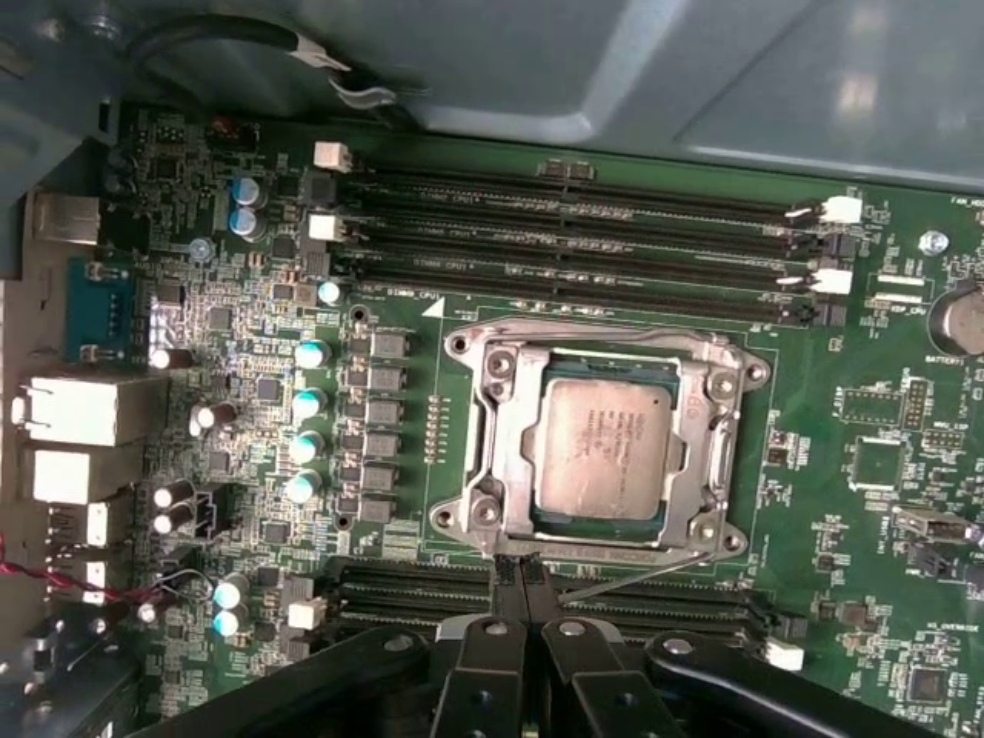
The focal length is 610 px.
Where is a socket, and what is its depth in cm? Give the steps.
Position in the image: (715, 463)
Edges: (467, 434), (734, 453)
Size in pixels = √((734 − 467)² + (453 − 434)²) = 268 px
True size ≈ 8.5 cm
Distance from the camera = focal length × true size / size in pixels = 610 × 8.5 / 268 = 19.3 cm
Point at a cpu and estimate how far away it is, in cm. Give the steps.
Position in the image: (605, 448)
Edges: (593, 518), (610, 379)
Size in pixels = √((610 − 593)² + (518 − 379)²) = 140 px
True size ≈ 4.4 cm
Distance from the camera = focal length × true size / size in pixels = 610 × 4.4 / 140 = 19.2 cm
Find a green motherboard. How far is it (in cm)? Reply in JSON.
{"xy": [861, 400], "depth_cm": 19.8}
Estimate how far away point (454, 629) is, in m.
0.12
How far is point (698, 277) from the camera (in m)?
0.19
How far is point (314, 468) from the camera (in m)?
0.20
